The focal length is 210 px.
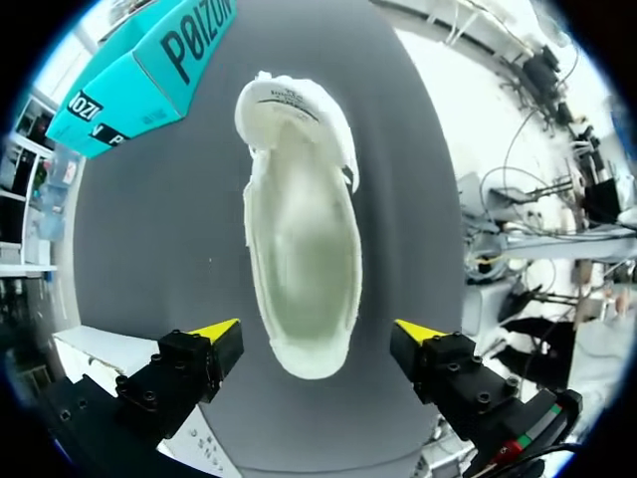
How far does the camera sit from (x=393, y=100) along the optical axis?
0.825 feet

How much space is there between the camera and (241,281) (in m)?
0.221

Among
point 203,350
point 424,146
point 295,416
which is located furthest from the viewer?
point 424,146

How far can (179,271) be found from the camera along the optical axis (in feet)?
0.706

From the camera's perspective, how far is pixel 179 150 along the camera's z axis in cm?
22.3

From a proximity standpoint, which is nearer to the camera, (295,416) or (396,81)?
(295,416)

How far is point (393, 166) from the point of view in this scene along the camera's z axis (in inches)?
9.55

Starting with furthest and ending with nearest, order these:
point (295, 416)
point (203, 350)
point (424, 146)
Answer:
point (424, 146), point (295, 416), point (203, 350)

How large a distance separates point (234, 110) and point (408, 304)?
0.345 m

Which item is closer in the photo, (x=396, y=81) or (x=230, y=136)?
(x=230, y=136)

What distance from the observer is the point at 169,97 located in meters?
0.173

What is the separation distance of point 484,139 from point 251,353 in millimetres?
1954

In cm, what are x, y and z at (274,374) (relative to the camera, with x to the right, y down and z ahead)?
(-5.4, 15.8, 21.6)

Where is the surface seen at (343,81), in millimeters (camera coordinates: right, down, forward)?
(38, -247, 247)

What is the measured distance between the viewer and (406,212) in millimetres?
240

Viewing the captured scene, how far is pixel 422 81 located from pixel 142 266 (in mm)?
543

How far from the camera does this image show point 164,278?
213mm

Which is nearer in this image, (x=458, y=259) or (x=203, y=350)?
(x=203, y=350)

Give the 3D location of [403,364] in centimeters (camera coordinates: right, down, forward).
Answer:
(4.1, 5.9, 8.5)

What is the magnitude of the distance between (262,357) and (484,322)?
3.194 ft

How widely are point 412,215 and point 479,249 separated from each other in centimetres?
91.7

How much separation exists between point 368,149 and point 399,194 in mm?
68

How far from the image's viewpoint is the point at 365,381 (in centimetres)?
22.3
